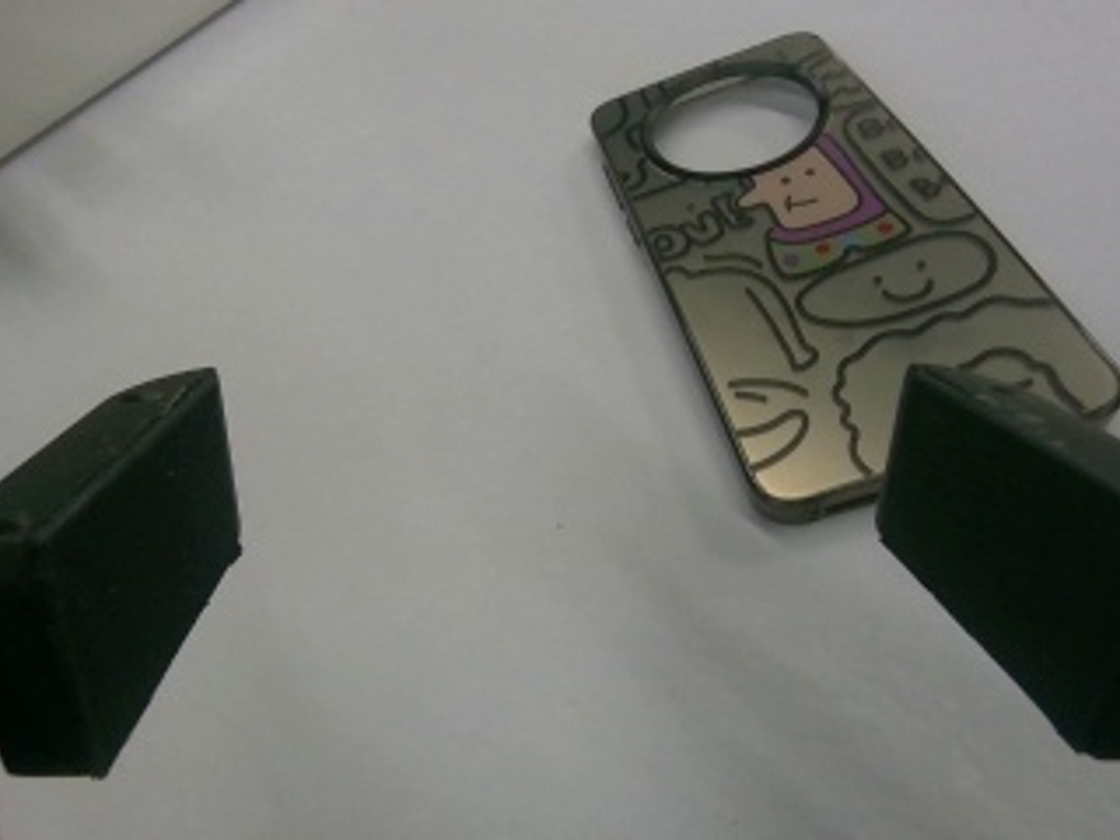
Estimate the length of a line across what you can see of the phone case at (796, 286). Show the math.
Actual size ≈ 7.8 cm
Edges: (686, 336), (973, 206)
Size in the image = √((973 - 686)² + (336 - 206)²) = 315 px
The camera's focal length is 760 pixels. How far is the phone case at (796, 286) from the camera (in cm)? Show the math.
Distance from the camera = focal length · actual size / size in the image = 760 · 7.8 / 315 = 18.8 cm
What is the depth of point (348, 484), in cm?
21.1
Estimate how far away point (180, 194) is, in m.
0.329
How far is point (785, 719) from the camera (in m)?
0.144
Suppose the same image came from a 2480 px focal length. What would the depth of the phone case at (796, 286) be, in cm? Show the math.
Distance from the camera = focal length · actual size / size in the image = 2480 · 7.8 / 315 = 61.4 cm
